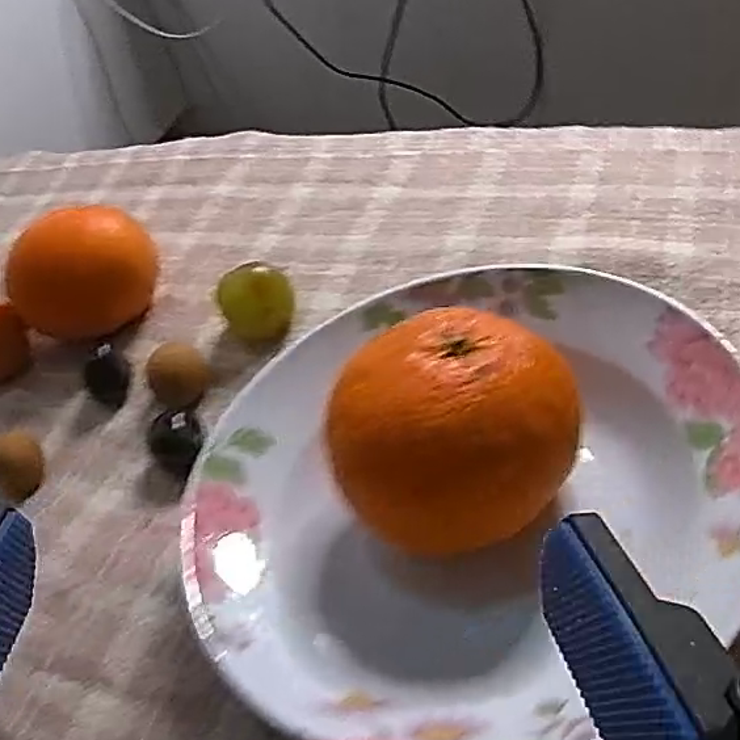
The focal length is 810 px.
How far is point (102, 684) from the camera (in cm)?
24.4
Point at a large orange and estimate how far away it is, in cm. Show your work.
Location: (454, 417)
Endpoints: (330, 464), (578, 393)
Span in the image = sqrt((578 - 330)^2 + (464 - 393)^2) = 258 px
True span ≈ 7.3 cm
Distance from the camera = focal length * true span / span in the image = 810 * 7.3 / 258 = 22.9 cm
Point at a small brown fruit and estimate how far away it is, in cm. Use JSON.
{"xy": [16, 459], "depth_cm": 32.0}
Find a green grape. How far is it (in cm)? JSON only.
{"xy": [257, 299], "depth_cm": 33.6}
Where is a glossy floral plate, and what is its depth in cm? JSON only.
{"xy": [389, 660], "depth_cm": 21.3}
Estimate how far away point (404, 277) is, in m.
0.347
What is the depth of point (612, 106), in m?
0.655
